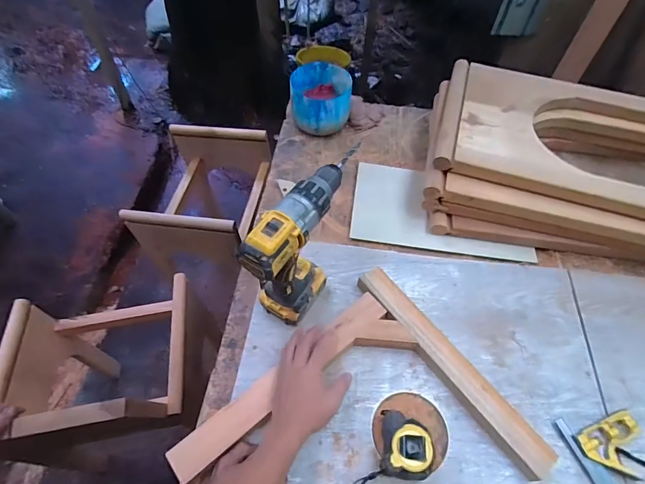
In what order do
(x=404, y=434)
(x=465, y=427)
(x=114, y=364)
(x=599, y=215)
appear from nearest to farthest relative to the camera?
(x=404, y=434)
(x=465, y=427)
(x=599, y=215)
(x=114, y=364)

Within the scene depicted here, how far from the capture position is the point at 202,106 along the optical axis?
2.36 meters

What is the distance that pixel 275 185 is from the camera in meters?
0.91

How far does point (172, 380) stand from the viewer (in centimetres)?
94.2

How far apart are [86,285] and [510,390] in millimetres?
1946

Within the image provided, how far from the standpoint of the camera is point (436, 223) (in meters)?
0.82

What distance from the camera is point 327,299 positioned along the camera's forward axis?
29.09 inches

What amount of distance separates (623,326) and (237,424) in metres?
0.72

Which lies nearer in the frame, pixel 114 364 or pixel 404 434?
pixel 404 434

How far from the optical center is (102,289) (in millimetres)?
1922

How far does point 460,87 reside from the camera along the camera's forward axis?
3.043ft

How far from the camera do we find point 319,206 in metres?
0.55

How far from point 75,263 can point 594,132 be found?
7.062 feet

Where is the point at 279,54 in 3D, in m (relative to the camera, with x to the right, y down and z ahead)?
(-0.244, -1.076, 2.179)

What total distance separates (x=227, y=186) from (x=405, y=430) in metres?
1.91

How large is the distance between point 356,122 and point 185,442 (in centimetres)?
83.9

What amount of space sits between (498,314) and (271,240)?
19.16 inches

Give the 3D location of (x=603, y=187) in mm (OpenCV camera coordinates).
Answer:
(558, -108, 754)

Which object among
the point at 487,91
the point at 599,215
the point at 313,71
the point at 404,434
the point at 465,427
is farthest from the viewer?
the point at 313,71

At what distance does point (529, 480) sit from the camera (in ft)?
1.84

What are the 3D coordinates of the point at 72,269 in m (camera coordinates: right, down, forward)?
(-1.231, 0.134, 1.873)

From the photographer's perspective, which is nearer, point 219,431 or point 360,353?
point 219,431

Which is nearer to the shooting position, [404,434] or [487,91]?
[404,434]
